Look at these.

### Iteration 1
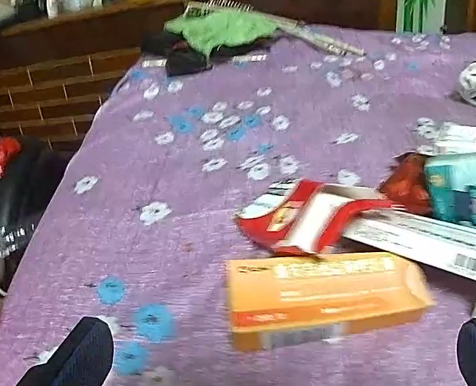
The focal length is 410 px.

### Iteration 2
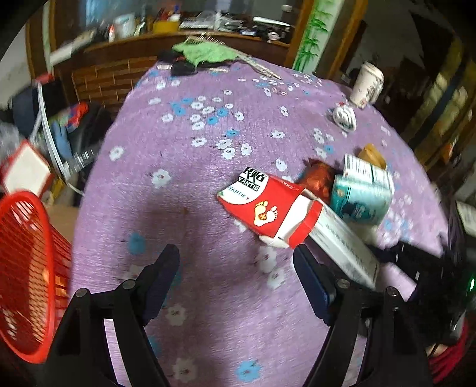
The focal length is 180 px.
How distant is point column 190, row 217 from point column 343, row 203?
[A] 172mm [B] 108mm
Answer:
A
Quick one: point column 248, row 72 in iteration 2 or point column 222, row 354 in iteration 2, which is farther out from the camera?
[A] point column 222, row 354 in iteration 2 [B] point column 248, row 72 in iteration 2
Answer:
B
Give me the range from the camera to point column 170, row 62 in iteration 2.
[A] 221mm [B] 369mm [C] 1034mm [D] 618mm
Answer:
B
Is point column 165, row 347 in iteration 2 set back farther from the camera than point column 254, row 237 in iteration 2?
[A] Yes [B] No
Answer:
B
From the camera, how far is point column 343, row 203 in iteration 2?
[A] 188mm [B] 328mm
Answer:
A
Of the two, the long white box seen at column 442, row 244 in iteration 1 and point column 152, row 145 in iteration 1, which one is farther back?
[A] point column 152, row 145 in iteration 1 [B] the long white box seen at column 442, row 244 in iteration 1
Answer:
A
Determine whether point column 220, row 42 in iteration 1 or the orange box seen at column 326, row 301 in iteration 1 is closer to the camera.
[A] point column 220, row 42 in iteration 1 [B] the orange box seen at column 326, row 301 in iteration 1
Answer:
B
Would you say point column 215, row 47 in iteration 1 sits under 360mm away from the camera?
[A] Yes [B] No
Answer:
B
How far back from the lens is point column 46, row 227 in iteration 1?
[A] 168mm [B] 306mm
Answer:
B
